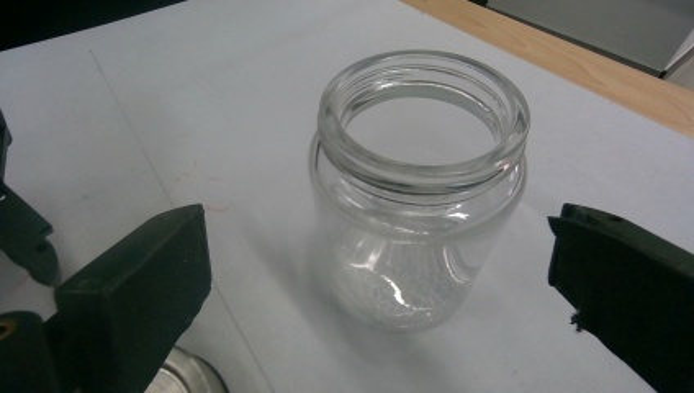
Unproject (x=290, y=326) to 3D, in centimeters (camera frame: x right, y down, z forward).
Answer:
(-2.6, 6.1, 16.7)

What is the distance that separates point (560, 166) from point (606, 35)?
1.77 m

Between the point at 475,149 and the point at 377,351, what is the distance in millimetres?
153

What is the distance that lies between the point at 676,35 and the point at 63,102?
192.2 cm

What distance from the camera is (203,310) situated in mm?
174

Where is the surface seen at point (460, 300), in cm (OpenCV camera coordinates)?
(5.6, 5.0, 17.2)

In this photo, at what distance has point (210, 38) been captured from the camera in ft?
1.14

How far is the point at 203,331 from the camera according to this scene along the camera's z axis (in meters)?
0.17

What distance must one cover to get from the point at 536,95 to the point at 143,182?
293 mm

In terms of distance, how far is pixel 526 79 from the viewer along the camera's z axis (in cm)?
29.3

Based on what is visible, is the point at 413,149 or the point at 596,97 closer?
the point at 413,149

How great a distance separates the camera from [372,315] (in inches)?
6.64

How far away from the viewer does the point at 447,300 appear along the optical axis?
0.564 feet

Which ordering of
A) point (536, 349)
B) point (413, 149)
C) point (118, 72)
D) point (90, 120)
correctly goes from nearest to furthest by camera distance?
point (536, 349), point (413, 149), point (90, 120), point (118, 72)

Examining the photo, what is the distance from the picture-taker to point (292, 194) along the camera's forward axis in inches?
8.59

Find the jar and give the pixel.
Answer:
(418, 187)

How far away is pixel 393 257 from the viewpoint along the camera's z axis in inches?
7.35

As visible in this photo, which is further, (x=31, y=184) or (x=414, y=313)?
(x=31, y=184)
